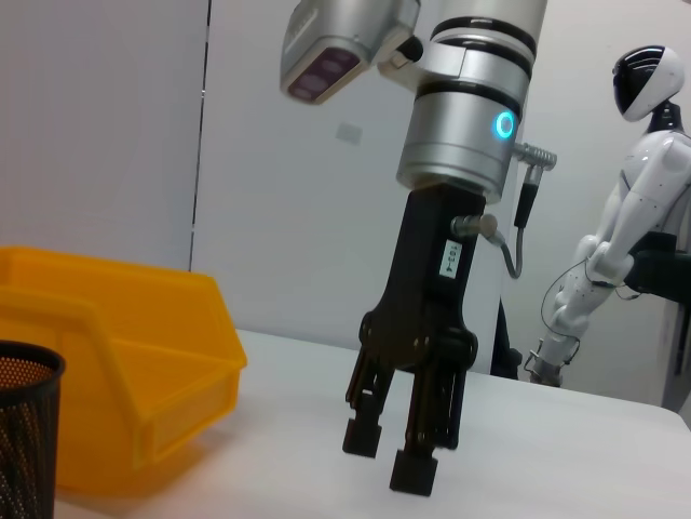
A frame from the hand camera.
Pixel x=166, y=207 or pixel x=493, y=35, farther from camera? Reply in plain English.
Answer: Pixel x=166, y=207 is further away.
How far does pixel x=178, y=91 lie from the point of view of this shot? Reply in plain English.
Answer: 0.800m.
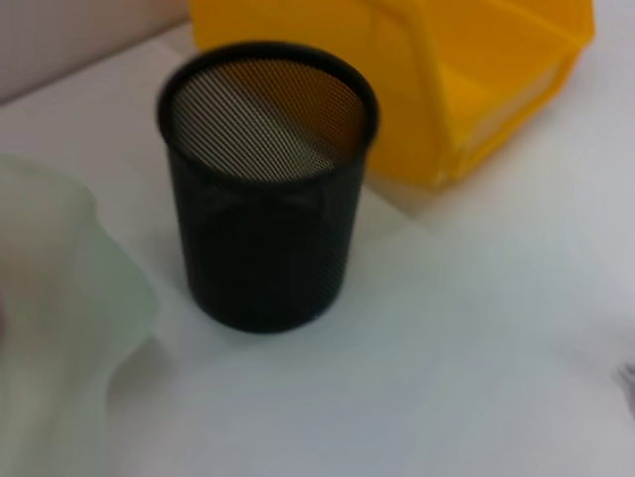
Pixel x=255, y=306 or pixel x=560, y=202, farther from camera? Reply in plain English.
Answer: Pixel x=560, y=202 is further away.
How far does pixel x=333, y=26 lie from the point of view of this shot? Reply in plain English.
Answer: 0.300m.
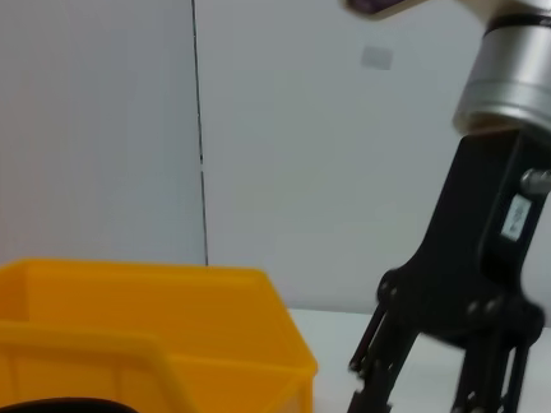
Pixel x=538, y=409 or pixel x=65, y=381, farther from camera? Reply in plain English.
Answer: Pixel x=538, y=409 is further away.
How far does pixel x=399, y=52 lie from the point of view of this shot? Reply in plain English.
Answer: 0.774m.
